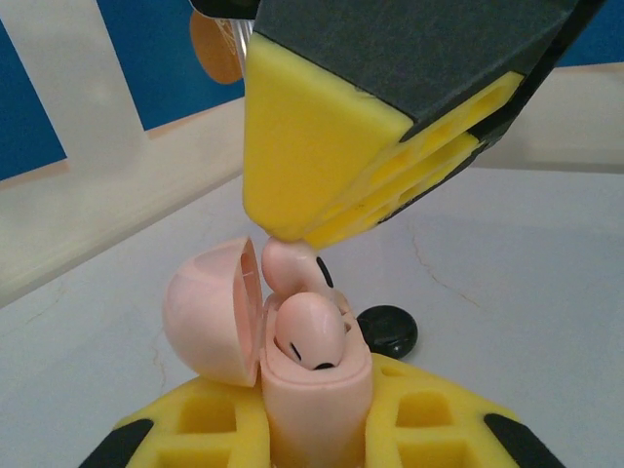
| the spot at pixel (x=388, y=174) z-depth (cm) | 8 |
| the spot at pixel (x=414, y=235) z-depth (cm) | 44 |
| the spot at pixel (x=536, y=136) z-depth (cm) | 57 |
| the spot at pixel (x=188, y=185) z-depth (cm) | 68 |
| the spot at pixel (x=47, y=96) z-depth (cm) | 49 |
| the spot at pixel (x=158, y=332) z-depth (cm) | 36 |
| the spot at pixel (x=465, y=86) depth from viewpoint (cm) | 6 |
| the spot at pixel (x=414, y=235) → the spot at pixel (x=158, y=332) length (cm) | 29 |
